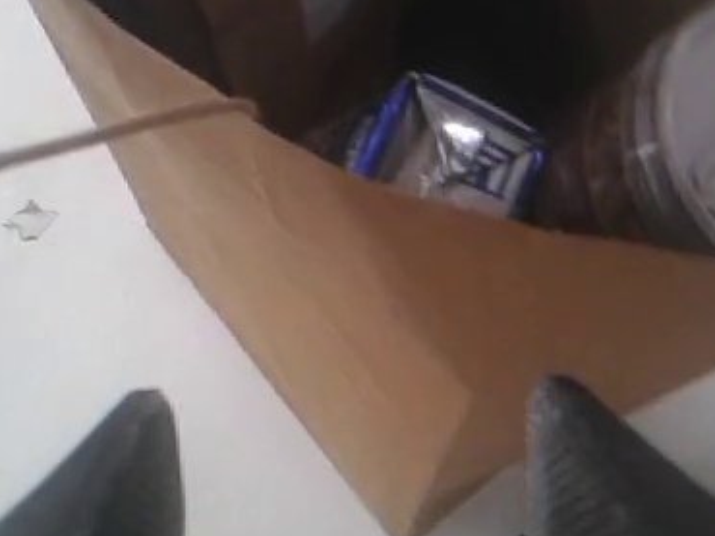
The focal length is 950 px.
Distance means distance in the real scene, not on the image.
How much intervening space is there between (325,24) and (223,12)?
0.042 m

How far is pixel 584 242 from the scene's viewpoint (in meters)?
0.185

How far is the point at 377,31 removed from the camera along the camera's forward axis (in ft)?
1.074

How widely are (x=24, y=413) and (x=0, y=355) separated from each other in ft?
0.111

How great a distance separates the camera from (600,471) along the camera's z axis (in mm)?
95

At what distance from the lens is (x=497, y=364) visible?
0.236 meters

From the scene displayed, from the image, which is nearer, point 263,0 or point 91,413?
point 263,0

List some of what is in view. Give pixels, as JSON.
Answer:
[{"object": "small blue-white carton", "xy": [453, 146]}, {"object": "bag", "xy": [358, 304]}]

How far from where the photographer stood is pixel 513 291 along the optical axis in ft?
0.671

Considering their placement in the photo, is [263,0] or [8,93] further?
[8,93]

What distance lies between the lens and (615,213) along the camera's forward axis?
21.3cm

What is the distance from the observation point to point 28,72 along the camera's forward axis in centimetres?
55.3

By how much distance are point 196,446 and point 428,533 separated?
11.3 centimetres

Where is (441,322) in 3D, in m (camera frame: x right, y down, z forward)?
(0.020, 0.013, 0.225)

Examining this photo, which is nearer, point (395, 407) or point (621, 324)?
point (621, 324)

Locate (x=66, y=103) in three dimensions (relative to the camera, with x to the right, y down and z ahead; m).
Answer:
(-0.168, -0.095, 0.542)

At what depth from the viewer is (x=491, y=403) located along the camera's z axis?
26.1 centimetres

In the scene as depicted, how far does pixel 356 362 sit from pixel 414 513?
0.095 metres
